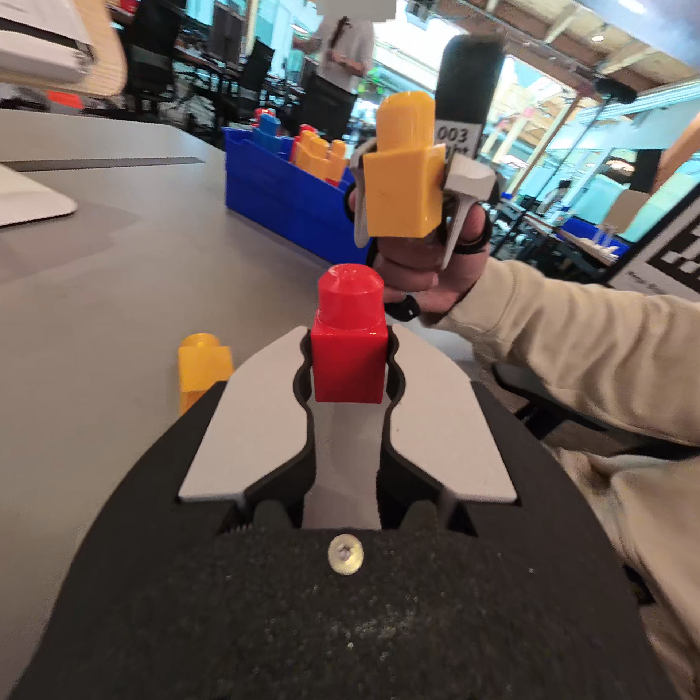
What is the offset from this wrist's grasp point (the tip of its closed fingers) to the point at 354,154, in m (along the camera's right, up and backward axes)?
(0.003, 0.091, -0.008)

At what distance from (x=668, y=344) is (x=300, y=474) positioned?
0.44 meters

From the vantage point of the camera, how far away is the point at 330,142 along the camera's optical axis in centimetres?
252.0

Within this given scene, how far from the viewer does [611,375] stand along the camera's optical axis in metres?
0.35

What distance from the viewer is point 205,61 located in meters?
2.62

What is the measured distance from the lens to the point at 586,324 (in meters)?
0.33

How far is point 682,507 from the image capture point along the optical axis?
11.89 inches

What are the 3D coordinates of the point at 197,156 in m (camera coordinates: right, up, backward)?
(-0.308, 0.391, -0.594)

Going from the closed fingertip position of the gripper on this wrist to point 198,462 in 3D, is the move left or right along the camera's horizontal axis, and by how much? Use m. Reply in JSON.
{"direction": "left", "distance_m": 0.034}

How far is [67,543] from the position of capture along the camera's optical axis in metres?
0.13

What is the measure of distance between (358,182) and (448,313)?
0.17 m

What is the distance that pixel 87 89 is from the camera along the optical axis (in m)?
0.26

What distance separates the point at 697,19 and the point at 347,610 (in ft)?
16.36

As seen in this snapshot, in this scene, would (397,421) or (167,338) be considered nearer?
(397,421)

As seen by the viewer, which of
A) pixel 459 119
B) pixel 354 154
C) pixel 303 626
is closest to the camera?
pixel 303 626

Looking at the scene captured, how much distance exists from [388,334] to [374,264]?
144mm

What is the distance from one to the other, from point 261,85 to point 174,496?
409.6 cm

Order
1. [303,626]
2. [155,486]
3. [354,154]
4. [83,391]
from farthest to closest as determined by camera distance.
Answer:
[83,391]
[354,154]
[155,486]
[303,626]

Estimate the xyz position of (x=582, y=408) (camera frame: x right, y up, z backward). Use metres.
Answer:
(0.307, -0.077, -0.388)

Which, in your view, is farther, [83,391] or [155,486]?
[83,391]

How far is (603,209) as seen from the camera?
381.5cm

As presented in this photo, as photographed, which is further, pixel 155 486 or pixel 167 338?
pixel 167 338

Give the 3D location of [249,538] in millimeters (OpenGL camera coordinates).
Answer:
(-17, -33, -51)

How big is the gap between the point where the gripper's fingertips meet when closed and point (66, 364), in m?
0.19

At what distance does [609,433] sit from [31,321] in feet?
7.64

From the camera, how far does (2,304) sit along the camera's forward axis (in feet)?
0.66

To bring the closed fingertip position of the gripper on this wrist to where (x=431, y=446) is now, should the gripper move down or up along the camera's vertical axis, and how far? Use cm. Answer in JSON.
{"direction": "down", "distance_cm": 3.3}
